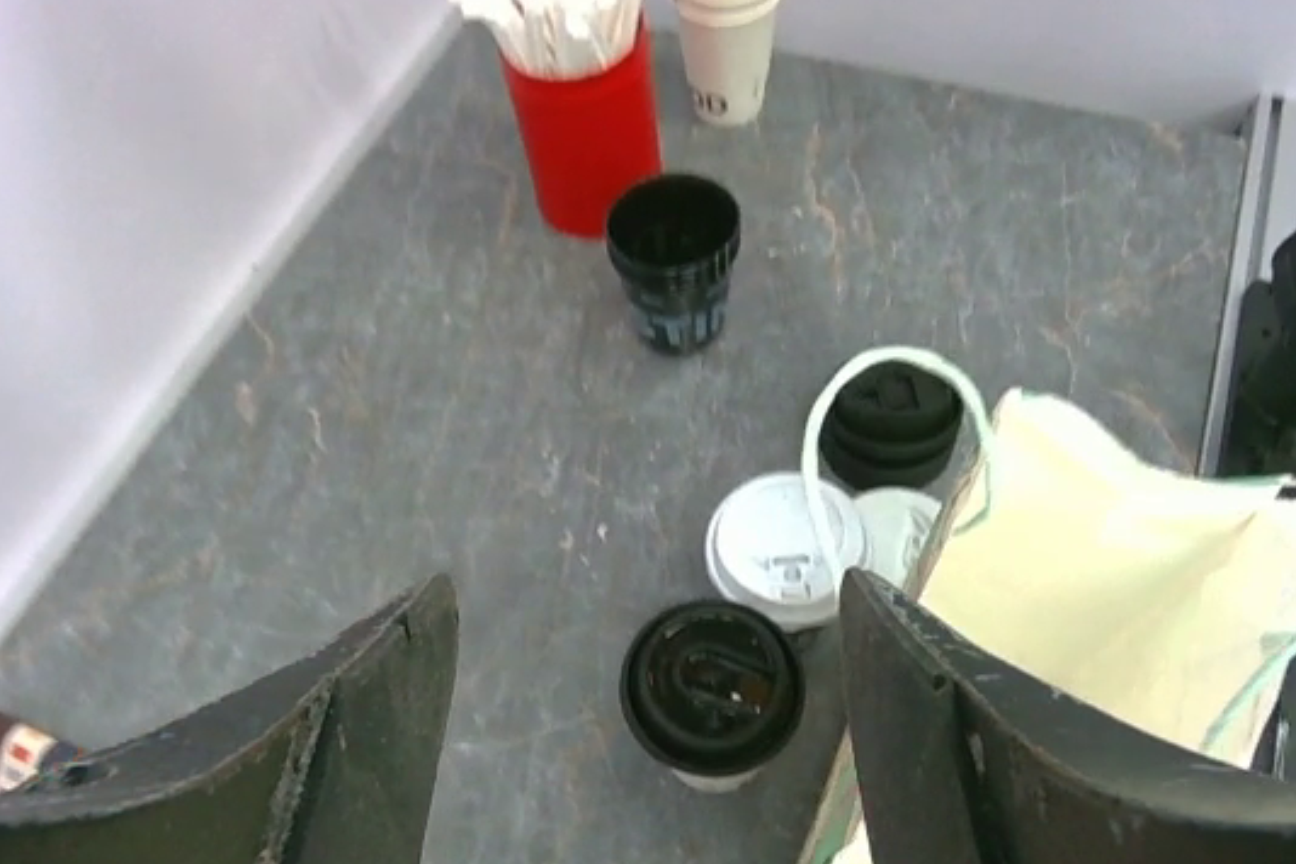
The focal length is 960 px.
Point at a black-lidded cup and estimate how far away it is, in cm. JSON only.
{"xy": [714, 690], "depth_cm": 45.2}
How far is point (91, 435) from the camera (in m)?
0.692
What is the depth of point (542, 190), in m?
0.749
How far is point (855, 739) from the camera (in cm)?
13.7
